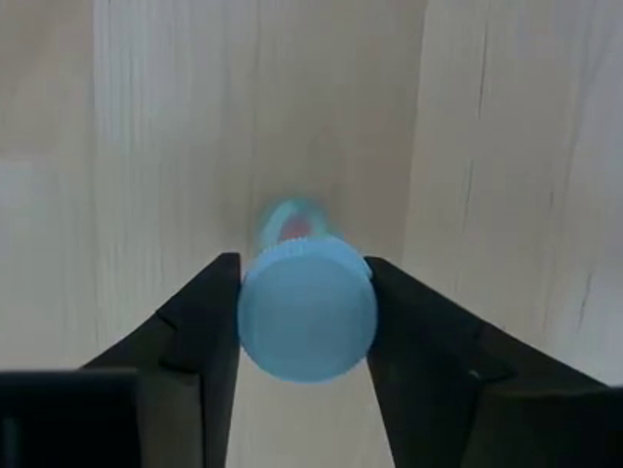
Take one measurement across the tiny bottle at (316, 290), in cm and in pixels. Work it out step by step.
True size: about 2.3 cm
Edge pixels: (240, 290), (374, 290)
Apparent size = 374 - 240 = 134 px
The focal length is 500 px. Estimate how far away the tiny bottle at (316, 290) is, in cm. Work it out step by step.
Depth = focal length * true size / apparent size = 500 * 2.3 / 134 = 8.6 cm
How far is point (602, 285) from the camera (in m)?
0.15
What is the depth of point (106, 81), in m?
0.14
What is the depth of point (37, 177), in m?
0.15
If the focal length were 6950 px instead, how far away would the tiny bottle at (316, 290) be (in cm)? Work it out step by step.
Depth = focal length * true size / apparent size = 6950 * 2.3 / 134 = 119.3 cm
